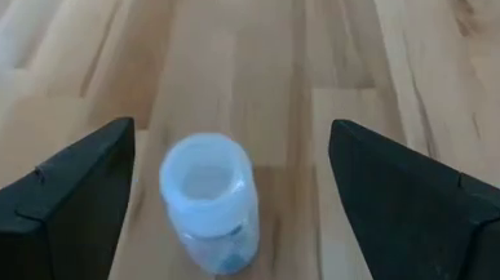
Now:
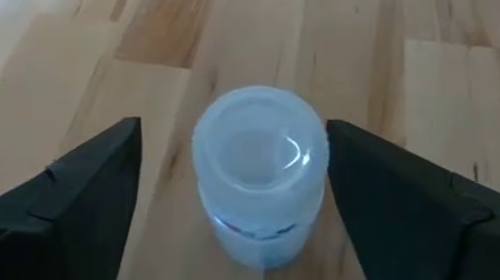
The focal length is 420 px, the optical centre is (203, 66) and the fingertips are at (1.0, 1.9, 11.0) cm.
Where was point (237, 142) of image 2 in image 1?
[191, 175]
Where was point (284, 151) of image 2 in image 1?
[226, 178]
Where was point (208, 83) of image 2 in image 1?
[162, 140]
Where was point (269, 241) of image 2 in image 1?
[225, 245]
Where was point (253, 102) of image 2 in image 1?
[201, 144]
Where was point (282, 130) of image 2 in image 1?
[223, 163]
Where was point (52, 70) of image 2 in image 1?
[34, 143]
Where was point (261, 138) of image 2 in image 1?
[208, 170]
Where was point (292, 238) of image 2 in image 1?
[243, 241]
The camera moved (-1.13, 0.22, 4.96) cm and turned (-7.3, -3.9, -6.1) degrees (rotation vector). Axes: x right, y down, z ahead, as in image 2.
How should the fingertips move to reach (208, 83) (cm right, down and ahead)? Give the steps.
Same point in image 1: (162, 140)
Lens distortion: small
Corrected for the turn = (162, 140) rotated by (7.3, 3.9, 6.1) degrees = (186, 82)
Parallax in x = 186 − 208 = -22 px
Pixels from centre = 186 − 203 = -17 px
Depth = (focal length × move right − pixels from centre × move ahead) / parallax = (420 × (-1.13) − (-17) × 4.96) / (-22) = (-474.6 − (-84.32)) / (-22) = -390.28 / (-22) = 17.7 cm
Right of the camera = (x − centre x) × depth / focal length = (208 − 203) × 17.7 / 420 = 0.2 cm
Down from the camera = (y − centre y) × depth / focal length = (83 − 66) × 17.7 / 420 = 0.7 cm
Offset = (right, down, depth) − fingertips = (0.2, 0.7, 17.7) − (1.0, 1.9, 11.0) = (-0.8, -1.2, 6.7) cm
Between the fingers? no
